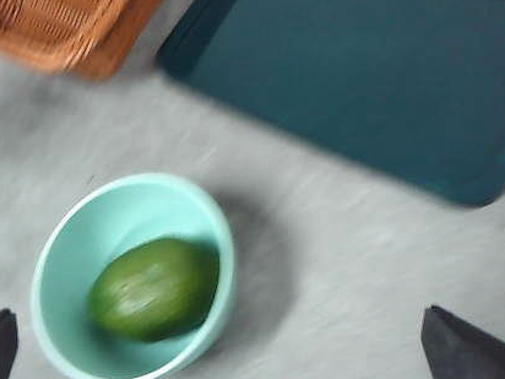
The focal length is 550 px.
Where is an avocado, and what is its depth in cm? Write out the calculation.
Location: (151, 287)
Edges: (141, 340), (164, 238)
Apparent span = √((164 − 141)² + (340 − 238)²) = 105 px
Real span ≈ 5.7 cm
Distance from the camera = focal length × real span ÷ apparent span = 550 × 5.7 ÷ 105 = 29.9 cm
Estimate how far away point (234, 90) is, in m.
0.40
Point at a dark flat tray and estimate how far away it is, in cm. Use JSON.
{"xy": [381, 52], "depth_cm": 37.2}
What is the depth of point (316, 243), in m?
0.34
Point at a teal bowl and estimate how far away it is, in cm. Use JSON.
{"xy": [69, 269], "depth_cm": 33.3}
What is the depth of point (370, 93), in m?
0.36
